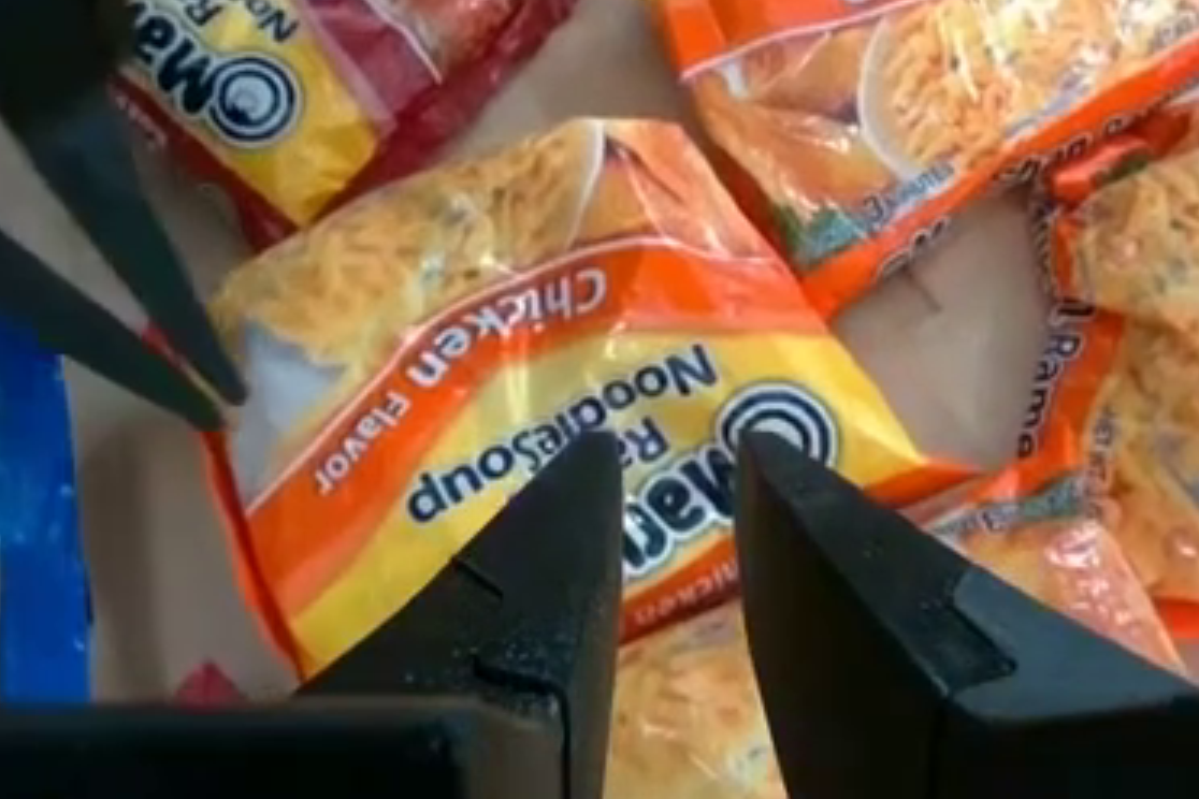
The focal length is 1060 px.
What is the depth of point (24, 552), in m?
0.195
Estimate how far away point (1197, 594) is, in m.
0.189
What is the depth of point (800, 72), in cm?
24.0
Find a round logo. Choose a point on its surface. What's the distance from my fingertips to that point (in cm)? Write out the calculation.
Where the fingertips would meet: at (697, 495), depth ≈ 10.9 cm
Round logo: at (775, 407), depth ≈ 19.6 cm
Ahead = object depth − fingertip depth = 19.6 − 10.9 = 8.7 cm
Right of the fingertips ≈ 2.3 cm
Down from the fingertips ≈ -0.2 cm
Total distance = √(ahead² + right² + down²) = √(8.7² + 2.3² + (-0.2)²) = 9.0 cm
